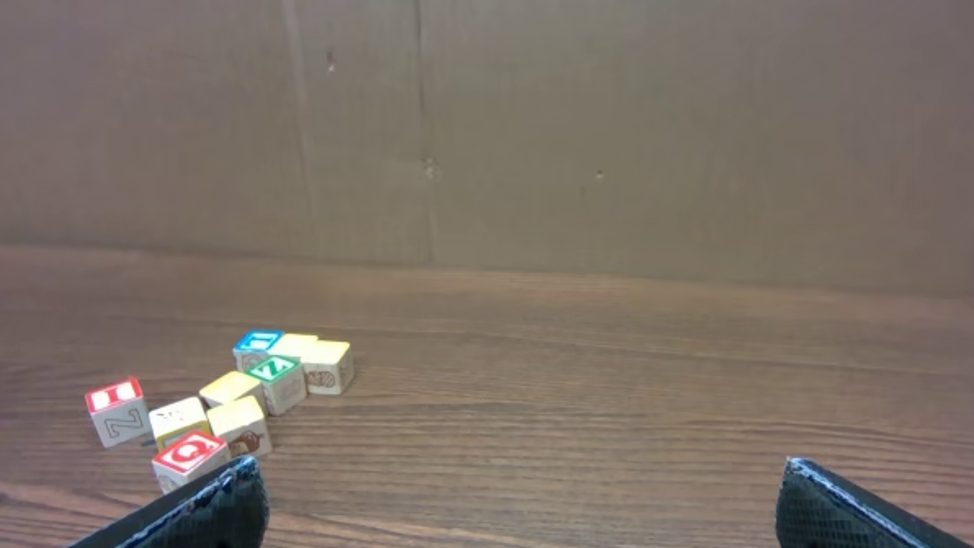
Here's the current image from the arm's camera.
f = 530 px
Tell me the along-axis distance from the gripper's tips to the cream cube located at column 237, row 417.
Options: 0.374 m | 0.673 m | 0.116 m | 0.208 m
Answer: 0.208 m
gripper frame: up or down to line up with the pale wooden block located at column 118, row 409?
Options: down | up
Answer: down
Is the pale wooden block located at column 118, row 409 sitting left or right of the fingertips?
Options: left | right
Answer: left
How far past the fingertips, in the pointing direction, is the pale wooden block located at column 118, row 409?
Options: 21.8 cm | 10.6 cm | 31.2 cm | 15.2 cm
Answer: 21.8 cm
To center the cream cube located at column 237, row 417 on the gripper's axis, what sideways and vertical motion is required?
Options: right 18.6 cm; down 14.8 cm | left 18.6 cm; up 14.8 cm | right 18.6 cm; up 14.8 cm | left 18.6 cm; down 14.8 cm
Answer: left 18.6 cm; down 14.8 cm
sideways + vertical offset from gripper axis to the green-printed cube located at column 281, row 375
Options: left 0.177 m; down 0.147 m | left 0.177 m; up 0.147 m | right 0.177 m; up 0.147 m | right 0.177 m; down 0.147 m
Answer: left 0.177 m; down 0.147 m
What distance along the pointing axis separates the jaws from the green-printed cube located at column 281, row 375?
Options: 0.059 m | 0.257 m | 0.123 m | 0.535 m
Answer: 0.257 m
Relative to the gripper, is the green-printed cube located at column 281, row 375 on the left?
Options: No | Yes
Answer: Yes
